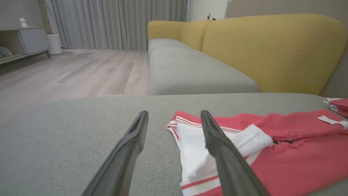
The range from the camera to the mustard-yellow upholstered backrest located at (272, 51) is 66.5 cm.
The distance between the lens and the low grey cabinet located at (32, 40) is 183.1 cm.
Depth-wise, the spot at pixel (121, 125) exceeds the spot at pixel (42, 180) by 10.0 cm.
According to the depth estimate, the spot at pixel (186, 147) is 21.4 cm from the camera.
